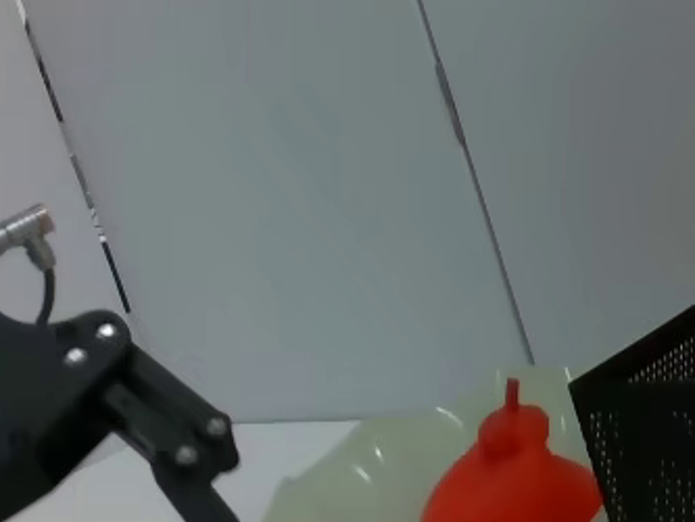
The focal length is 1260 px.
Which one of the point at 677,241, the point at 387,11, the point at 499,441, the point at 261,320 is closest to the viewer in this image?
the point at 499,441

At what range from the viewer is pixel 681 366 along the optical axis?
400 mm

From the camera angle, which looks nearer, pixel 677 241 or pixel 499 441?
pixel 499 441

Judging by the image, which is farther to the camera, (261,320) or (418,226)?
(261,320)

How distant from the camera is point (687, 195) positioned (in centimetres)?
61.5

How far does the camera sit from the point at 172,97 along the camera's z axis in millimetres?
907

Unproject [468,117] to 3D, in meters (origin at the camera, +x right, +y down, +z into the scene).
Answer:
(0.068, -0.081, 0.708)

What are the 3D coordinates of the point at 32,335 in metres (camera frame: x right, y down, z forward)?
(-0.091, 0.021, 0.386)

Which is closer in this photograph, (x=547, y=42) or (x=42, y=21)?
(x=547, y=42)

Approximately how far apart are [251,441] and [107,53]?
301 millimetres

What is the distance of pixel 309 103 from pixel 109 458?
1.191ft

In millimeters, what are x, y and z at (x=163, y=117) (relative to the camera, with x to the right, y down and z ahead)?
(-131, -103, 924)

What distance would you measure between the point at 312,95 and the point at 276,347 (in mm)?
205

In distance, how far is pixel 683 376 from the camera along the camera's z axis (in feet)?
1.310

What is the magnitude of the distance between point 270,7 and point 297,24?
2.5 cm

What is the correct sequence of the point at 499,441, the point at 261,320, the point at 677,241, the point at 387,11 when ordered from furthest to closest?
the point at 261,320 → the point at 387,11 → the point at 677,241 → the point at 499,441

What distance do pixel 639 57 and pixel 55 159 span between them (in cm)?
55.2

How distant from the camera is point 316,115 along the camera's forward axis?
80.2cm

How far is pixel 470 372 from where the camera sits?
0.776 metres

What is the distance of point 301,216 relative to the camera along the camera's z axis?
0.847 m

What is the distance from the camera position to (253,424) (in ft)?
3.159

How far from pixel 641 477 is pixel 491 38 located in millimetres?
370

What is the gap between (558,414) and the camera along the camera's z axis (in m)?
0.597
